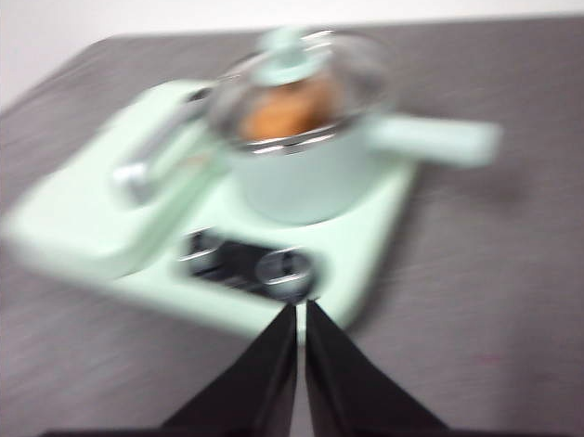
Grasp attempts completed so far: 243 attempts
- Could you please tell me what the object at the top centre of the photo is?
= A pot with a clear lid
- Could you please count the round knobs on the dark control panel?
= Two knobs
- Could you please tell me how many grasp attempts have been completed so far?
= So far, 243 grasp attempts have been completed.
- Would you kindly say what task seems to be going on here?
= A gripper seems to be approaching a toy kitchen set, perhaps to handle its cookware or controls.
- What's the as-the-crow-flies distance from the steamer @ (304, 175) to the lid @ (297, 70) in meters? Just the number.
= 0.081
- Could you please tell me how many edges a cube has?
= 12 edges
